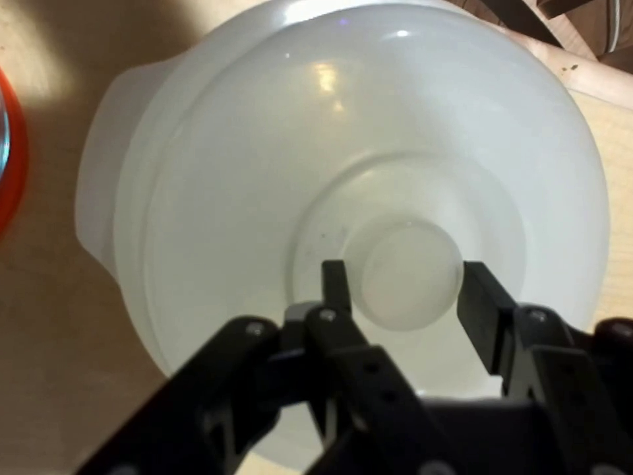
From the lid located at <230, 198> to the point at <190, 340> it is 2.2 in.
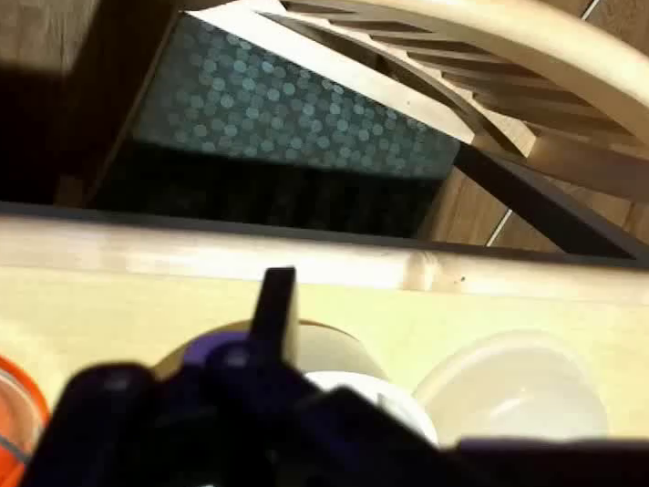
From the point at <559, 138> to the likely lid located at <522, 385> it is 11.4 in.
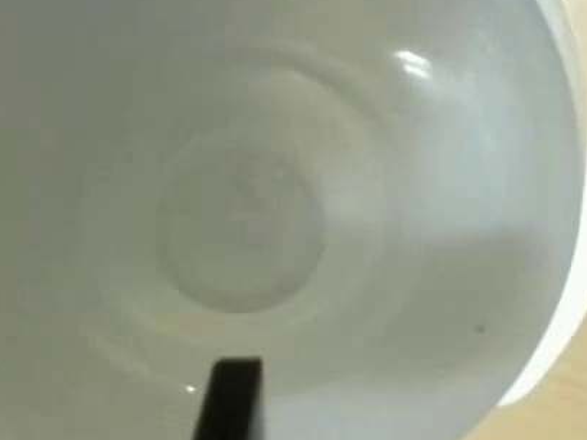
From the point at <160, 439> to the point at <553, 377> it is 8.1 in.
